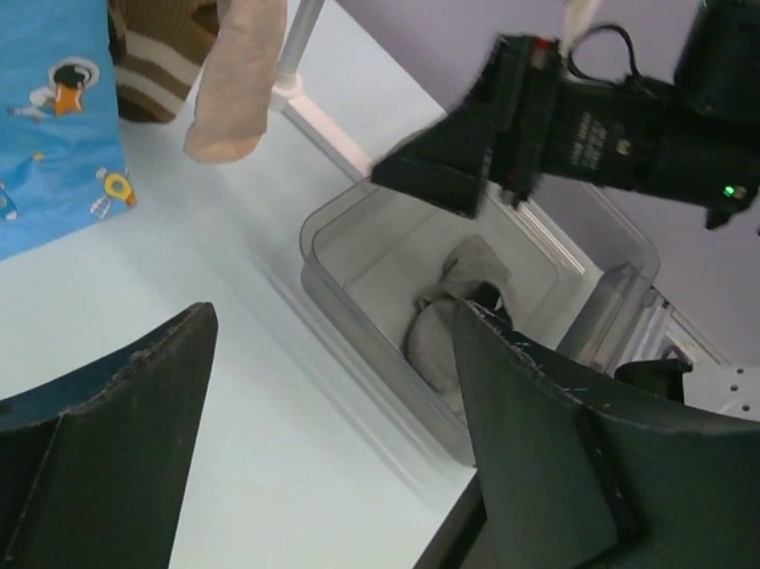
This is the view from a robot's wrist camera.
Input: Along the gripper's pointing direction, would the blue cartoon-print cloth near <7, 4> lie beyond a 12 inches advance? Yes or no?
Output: no
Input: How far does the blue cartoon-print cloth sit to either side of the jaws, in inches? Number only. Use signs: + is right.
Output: -8.2
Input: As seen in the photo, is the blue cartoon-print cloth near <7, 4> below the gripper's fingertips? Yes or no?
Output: no
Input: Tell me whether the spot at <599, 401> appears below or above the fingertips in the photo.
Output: below
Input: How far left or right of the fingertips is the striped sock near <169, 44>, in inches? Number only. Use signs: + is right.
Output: -5.6
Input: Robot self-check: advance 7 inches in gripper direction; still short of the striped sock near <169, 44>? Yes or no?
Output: yes
